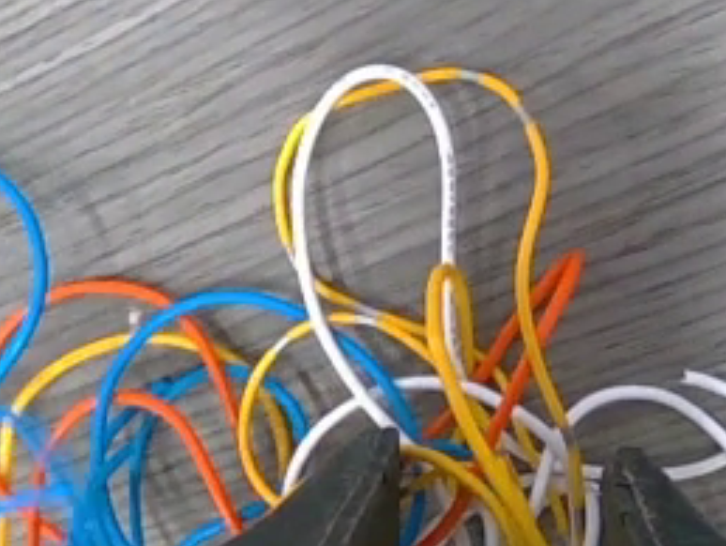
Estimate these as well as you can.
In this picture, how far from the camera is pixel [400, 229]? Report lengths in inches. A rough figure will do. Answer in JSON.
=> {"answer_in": 6}
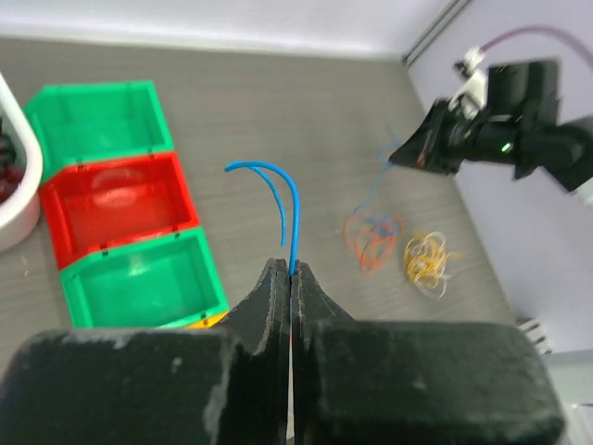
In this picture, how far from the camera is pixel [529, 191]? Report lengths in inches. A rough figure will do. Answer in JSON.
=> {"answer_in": 31}
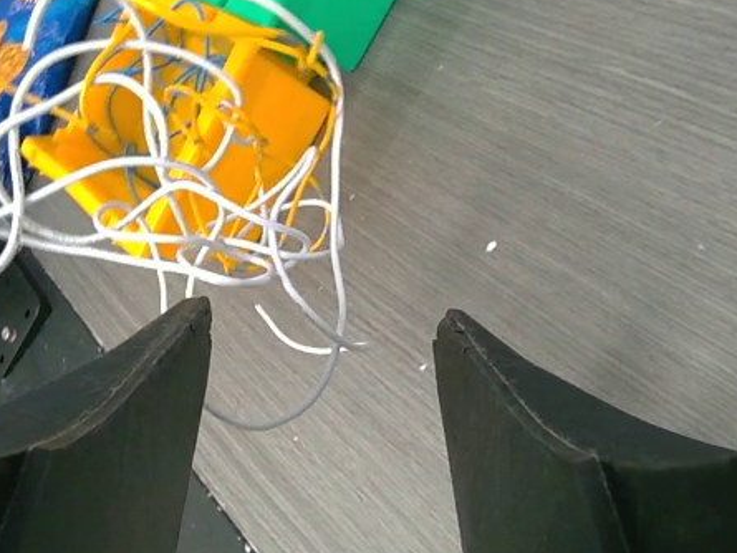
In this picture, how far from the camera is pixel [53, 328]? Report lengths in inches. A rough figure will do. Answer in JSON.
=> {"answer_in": 17}
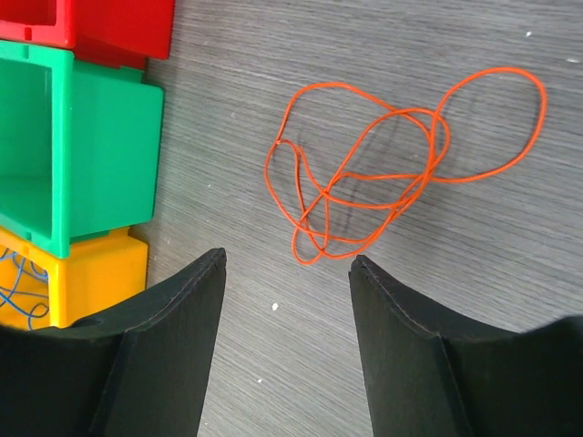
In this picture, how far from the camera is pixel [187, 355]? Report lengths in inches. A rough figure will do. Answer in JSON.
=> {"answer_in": 4}
